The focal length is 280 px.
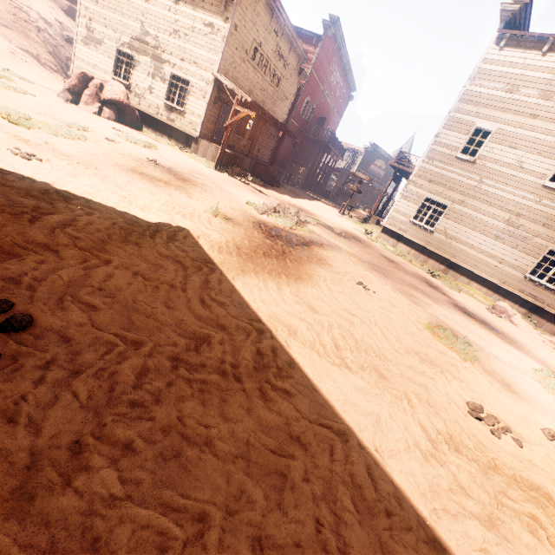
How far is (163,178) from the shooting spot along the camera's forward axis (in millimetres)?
8078

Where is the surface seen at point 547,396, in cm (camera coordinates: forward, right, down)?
(532, 518, 229)

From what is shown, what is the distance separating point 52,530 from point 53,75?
95.3 ft

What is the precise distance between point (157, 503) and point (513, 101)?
63.2 ft

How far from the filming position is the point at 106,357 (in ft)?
7.00

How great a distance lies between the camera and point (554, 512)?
2.69 metres

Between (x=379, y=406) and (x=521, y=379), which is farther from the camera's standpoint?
(x=521, y=379)

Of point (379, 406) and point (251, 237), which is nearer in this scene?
point (379, 406)

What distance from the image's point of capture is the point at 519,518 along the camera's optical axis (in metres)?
2.44

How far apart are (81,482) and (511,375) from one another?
7.14 m

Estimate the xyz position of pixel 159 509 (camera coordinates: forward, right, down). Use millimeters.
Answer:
(1495, -638, 1250)

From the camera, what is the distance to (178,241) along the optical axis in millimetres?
4543

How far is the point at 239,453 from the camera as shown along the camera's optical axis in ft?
6.33

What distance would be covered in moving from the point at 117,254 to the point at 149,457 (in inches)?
102

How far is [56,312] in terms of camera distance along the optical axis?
234cm

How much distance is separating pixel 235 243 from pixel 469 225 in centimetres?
1420

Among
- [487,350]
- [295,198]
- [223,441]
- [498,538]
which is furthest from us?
[295,198]

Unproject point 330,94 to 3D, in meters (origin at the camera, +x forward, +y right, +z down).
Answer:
(29.41, 5.65, -19.44)

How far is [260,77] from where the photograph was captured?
17438 mm

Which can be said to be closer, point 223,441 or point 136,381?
point 223,441

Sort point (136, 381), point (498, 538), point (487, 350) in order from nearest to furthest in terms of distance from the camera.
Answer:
point (136, 381) < point (498, 538) < point (487, 350)

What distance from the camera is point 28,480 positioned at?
4.49ft

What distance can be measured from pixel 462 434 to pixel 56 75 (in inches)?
1191
